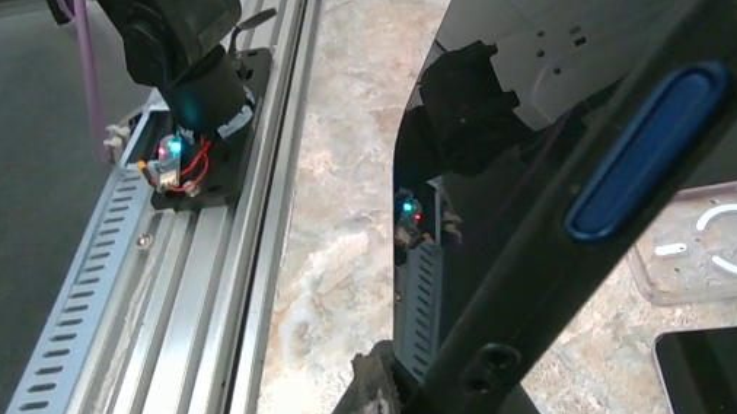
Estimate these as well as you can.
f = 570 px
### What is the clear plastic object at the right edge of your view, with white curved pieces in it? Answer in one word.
Tray

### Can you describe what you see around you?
A stone-patterned surface runs through the middle of the view, next to silver metal rails on the left with a black mechanical part and small glowing lights mounted on them. A dark glossy panel reflects some of that equipment, and a black bar with a blue oval crosses in front of it. On the right are a clear plastic container with white pieces and a flat black object with a rounded corner.

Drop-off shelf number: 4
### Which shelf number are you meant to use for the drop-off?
Shelf number 4

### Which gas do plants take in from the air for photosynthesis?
Carbon dioxide

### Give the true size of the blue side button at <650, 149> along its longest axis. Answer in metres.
About 0.020 metres.

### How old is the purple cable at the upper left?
I can't tell how old the cable is from a photo.

